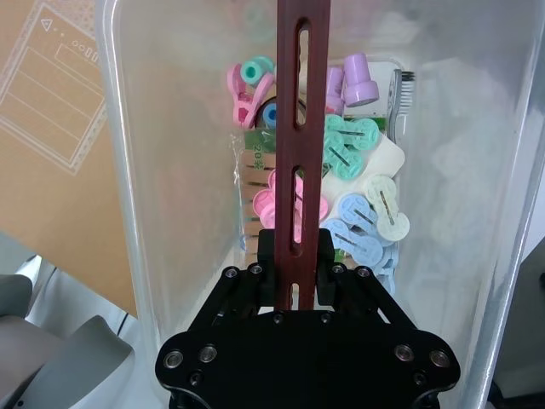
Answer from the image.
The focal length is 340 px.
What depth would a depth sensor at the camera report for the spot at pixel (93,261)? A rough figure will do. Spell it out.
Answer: Forty-seven centimetres
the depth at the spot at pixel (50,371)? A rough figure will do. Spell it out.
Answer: Forty-two centimetres
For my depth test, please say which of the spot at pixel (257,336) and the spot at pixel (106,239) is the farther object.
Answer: The spot at pixel (106,239)
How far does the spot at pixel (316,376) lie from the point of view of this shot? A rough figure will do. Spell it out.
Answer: Ten centimetres
